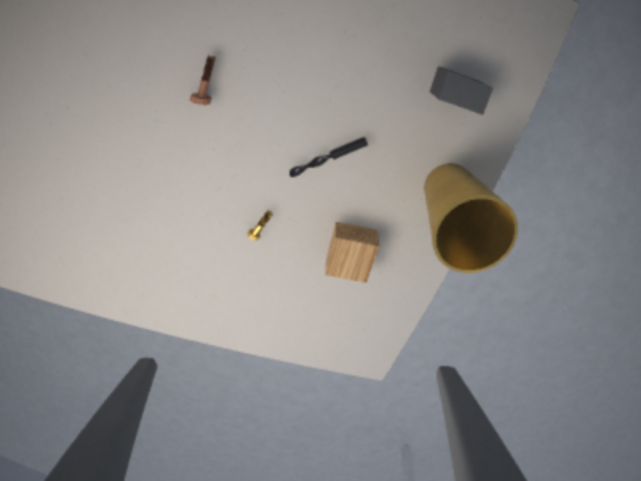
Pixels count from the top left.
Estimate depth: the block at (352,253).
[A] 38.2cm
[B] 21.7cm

A

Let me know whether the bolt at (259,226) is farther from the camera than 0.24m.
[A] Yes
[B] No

A

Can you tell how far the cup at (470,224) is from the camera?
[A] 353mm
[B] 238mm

A

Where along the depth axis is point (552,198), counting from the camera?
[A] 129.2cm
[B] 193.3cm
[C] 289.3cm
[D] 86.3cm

A

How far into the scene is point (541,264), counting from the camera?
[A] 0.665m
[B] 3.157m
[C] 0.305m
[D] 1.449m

D

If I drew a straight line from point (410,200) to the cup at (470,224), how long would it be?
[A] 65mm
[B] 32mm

A

